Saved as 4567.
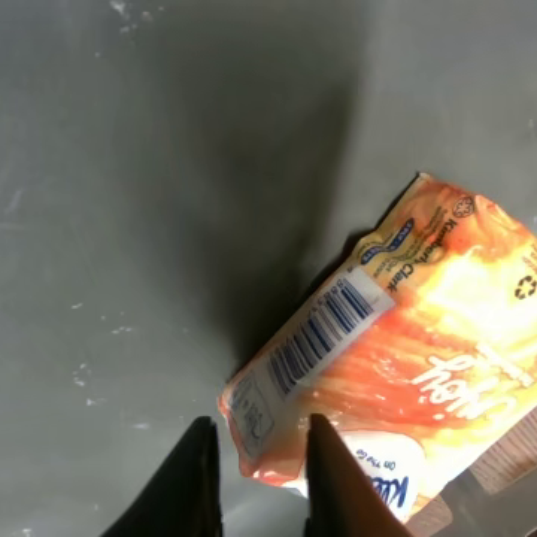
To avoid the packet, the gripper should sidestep left.
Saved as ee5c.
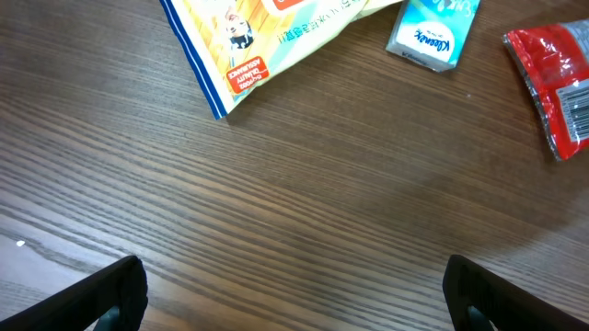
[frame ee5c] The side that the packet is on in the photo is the right.
